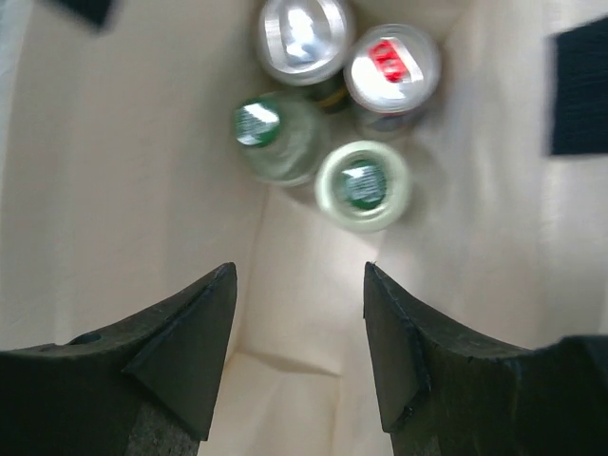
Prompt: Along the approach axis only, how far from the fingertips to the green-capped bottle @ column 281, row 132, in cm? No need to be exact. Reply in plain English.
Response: Along the tool axis, the green-capped bottle @ column 281, row 132 sits beyond the tool tip by 9 centimeters.

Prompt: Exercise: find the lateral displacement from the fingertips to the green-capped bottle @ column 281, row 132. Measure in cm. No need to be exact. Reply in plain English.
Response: The left-right offset of the green-capped bottle @ column 281, row 132 with respect to the end effector is 1 centimeter to the left.

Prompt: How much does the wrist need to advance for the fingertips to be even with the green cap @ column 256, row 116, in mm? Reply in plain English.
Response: The fingertips would come level with the green cap @ column 256, row 116 after a forward move of 90 millimeters.

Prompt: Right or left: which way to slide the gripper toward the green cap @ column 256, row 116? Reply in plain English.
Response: From the hand's current position, the green cap @ column 256, row 116 is to the left.

